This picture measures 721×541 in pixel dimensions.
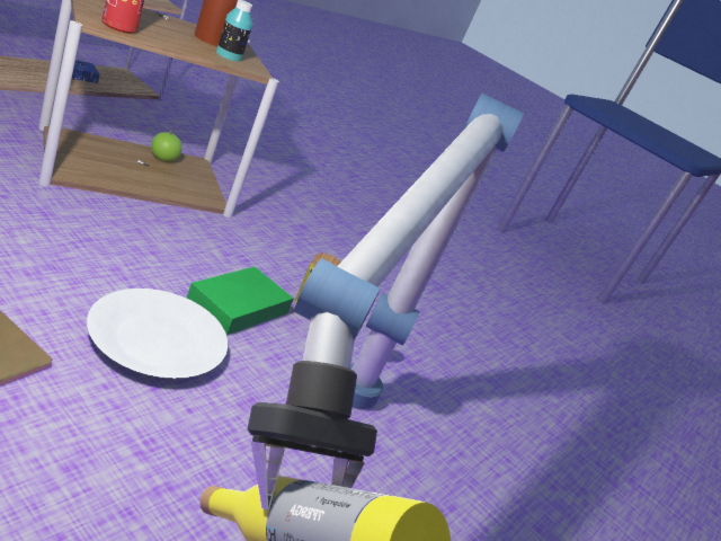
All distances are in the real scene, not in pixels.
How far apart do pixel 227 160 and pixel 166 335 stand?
0.80 meters

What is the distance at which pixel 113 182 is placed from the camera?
144.2 cm

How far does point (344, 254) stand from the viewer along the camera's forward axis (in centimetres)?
161.0

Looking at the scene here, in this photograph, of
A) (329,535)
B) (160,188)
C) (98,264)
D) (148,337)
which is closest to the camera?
(329,535)

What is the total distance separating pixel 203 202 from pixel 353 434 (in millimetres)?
981

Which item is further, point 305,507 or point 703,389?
point 703,389

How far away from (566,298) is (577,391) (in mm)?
477

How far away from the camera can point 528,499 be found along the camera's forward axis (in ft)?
3.69

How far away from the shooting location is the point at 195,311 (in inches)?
45.93

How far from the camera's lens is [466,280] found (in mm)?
1760

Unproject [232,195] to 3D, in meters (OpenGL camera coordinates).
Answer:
(-0.282, 0.165, -1.512)

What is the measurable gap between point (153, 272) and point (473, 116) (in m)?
0.64

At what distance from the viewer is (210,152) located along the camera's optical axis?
1.71m

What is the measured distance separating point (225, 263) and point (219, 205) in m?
0.22

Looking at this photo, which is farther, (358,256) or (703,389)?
(703,389)

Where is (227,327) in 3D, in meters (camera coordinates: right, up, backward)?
(-0.228, -0.097, -1.169)

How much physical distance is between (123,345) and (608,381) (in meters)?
1.10

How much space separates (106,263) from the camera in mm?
1215

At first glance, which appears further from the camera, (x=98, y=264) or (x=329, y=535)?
(x=98, y=264)

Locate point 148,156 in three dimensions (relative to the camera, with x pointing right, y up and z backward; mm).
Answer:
(-499, 269, -1610)

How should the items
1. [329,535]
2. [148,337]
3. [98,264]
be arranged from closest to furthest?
[329,535] → [148,337] → [98,264]

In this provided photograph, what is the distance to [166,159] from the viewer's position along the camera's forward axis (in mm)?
1599

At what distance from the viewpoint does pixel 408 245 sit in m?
0.77
